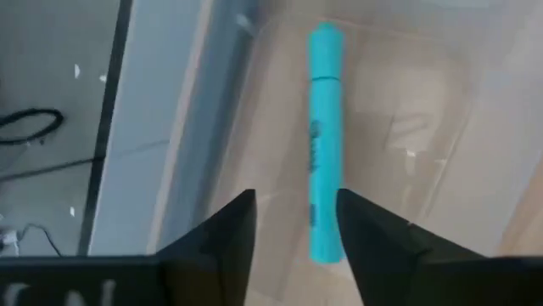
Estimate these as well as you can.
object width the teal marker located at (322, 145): 0.6in
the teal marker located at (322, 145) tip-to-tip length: 4.4in
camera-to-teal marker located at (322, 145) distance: 4.8in
